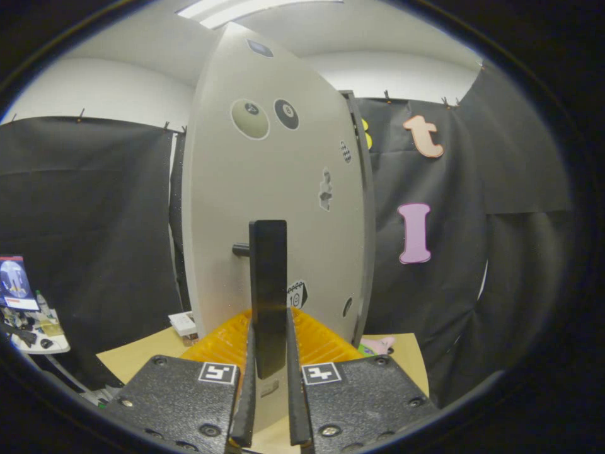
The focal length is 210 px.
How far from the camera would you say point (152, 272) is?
969 millimetres

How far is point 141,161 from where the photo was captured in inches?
36.75

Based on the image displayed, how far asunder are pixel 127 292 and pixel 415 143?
6.106 ft

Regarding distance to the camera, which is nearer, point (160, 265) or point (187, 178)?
point (187, 178)

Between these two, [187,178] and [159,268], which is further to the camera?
[159,268]

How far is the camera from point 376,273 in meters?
0.984

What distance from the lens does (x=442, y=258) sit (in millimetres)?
886

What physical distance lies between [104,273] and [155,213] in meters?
0.542

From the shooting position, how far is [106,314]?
664 mm

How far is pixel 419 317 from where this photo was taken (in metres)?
0.925

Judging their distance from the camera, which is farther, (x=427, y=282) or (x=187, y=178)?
(x=427, y=282)

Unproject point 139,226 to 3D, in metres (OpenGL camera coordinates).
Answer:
(-0.937, 0.018, -0.929)

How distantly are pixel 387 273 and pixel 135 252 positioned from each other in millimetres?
1402

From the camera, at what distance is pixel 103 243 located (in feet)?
2.394

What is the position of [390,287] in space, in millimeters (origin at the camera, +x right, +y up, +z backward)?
(470, -352, -969)

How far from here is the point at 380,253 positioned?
97.6cm

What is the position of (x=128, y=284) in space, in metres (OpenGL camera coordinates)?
(-0.985, -0.374, -0.827)

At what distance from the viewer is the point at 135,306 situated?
2.749 ft

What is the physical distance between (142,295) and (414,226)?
5.156 feet

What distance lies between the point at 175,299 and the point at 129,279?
0.350 m

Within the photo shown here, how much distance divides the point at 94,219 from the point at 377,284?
5.224 ft
